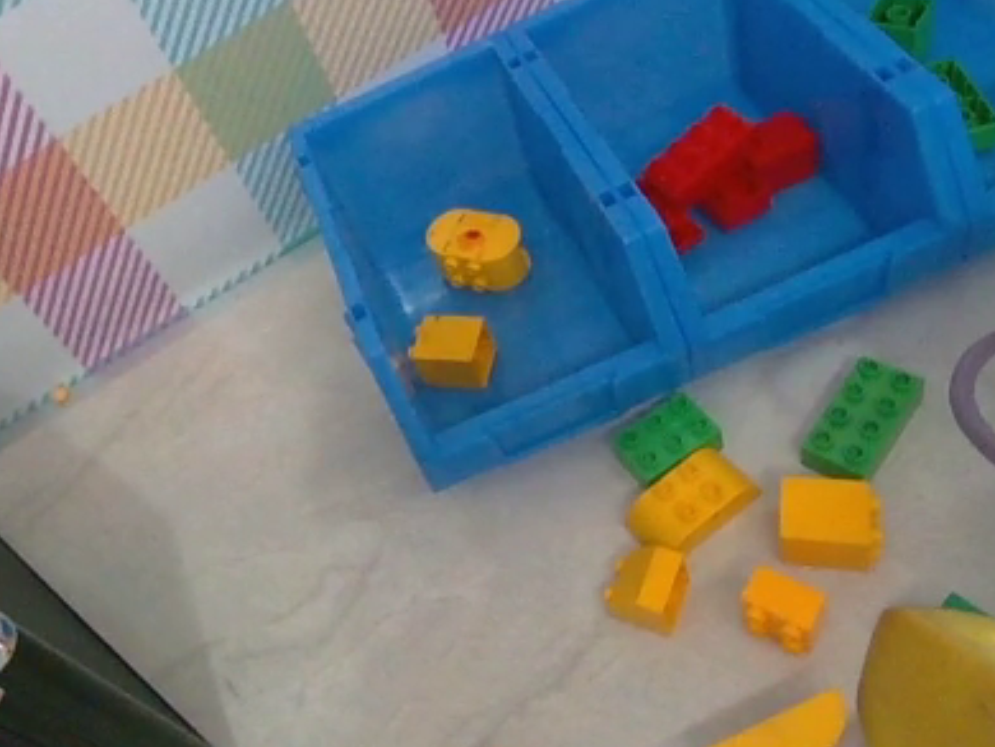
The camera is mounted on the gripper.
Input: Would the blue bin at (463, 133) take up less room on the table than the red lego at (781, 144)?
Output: No
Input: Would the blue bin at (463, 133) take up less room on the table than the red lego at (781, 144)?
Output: No
